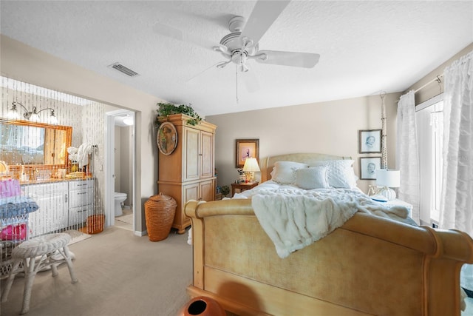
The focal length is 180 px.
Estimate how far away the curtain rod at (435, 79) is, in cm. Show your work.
Edge pixels: (414, 90), (442, 80)
Physical size ≈ 37.8 cm
Size in the image = √((442 - 414)² + (90 - 80)²) = 30 px
Distance = focal length · physical size / size in the image = 180 · 37.8 / 30 = 226.8 cm
